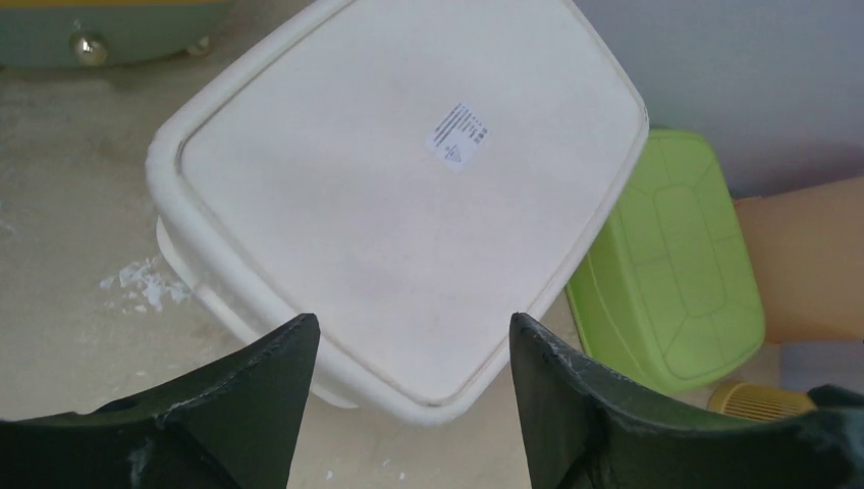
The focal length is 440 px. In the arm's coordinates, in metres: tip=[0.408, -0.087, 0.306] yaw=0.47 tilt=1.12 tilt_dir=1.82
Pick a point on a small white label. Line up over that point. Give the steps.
Small white label: at (457, 134)
Where the gripper would land: (345, 331)
Offset right in the picture ~ 0.067 m
Offset up in the picture ~ 0.130 m
Picture right, in the arm's axes = (cos(yaw), sin(yaw)) = (cos(0.47), sin(0.47)) = (0.892, 0.453)
Picture up, in the arm's axes = (-sin(yaw), cos(yaw)) = (-0.453, 0.892)
Move = offset right * picture right + offset up * picture up = 0.067 * (0.892, 0.453) + 0.130 * (-0.453, 0.892) = (0.001, 0.146) m
Target = tip + move = (0.408, -0.087) + (0.001, 0.146) = (0.409, 0.059) m
Distance to move = sqrt(0.001**2 + 0.146**2) = 0.146 m
Lined up before moving (within 0.02 m)? 0.146 >= 0.02, so no
